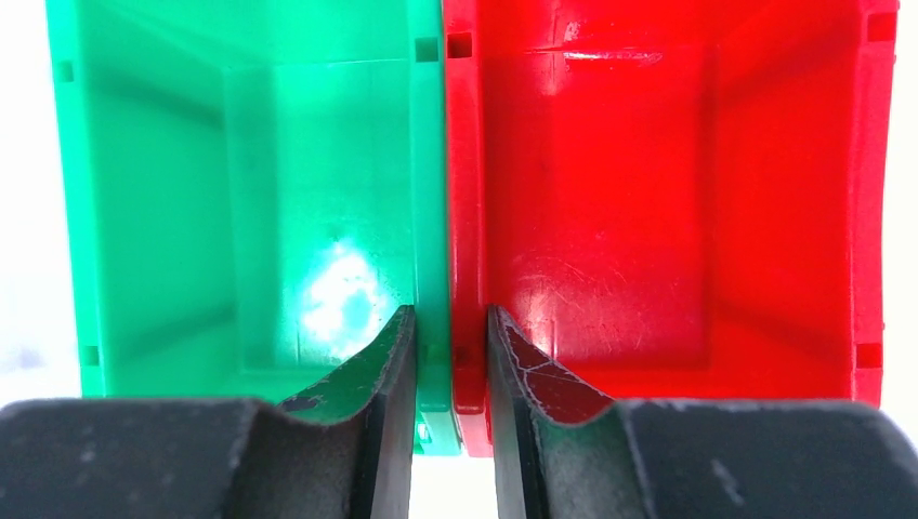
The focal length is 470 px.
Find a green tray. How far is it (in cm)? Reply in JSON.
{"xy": [253, 140], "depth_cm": 22.1}
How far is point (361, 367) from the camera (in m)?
0.093
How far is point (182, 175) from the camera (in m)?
0.190
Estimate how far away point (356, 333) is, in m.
0.223
